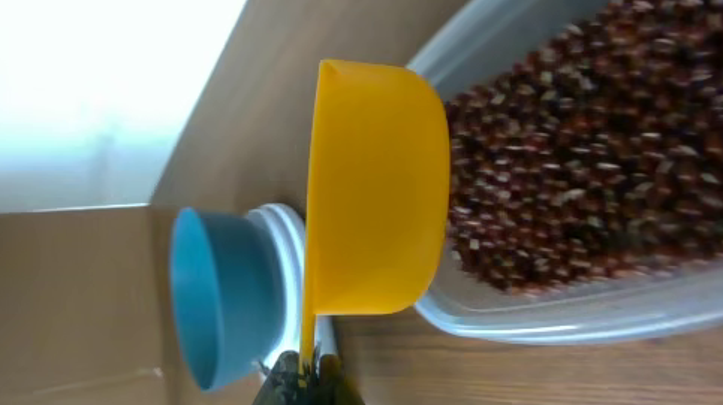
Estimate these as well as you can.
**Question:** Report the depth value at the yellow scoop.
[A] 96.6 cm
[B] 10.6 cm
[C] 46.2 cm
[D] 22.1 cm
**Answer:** [B]

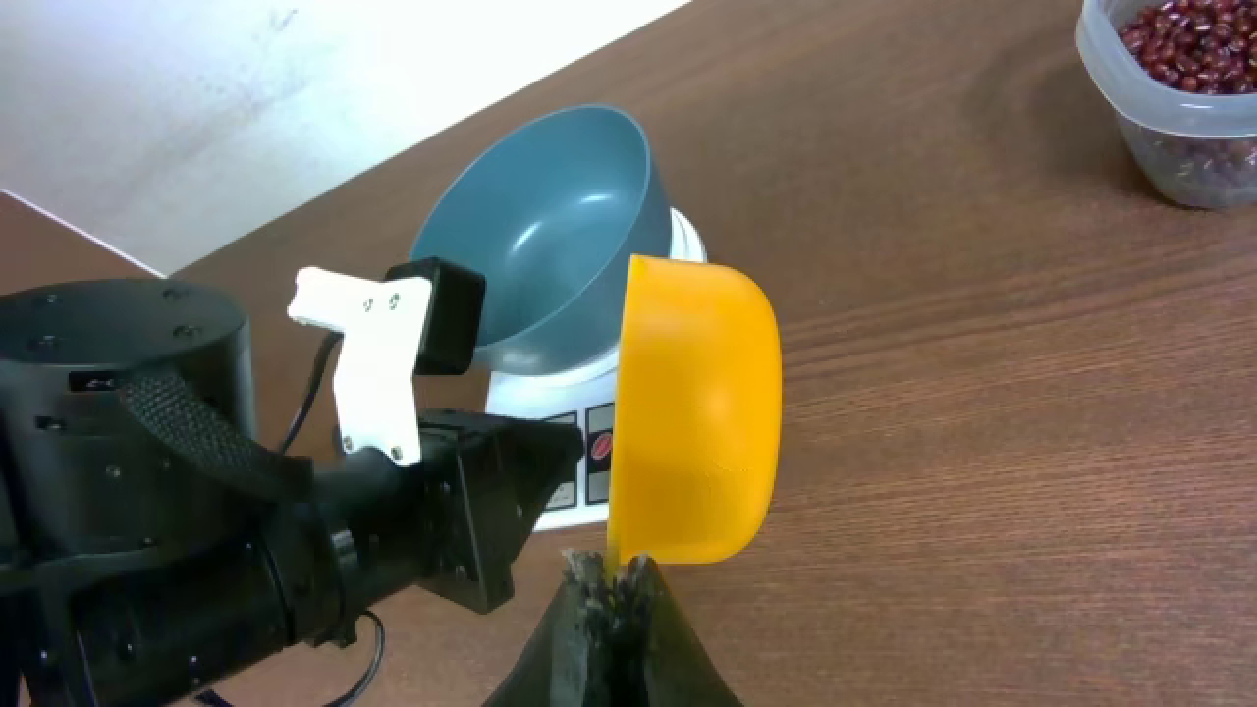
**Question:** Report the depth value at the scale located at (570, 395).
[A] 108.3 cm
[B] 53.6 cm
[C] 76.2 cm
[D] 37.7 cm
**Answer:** [D]

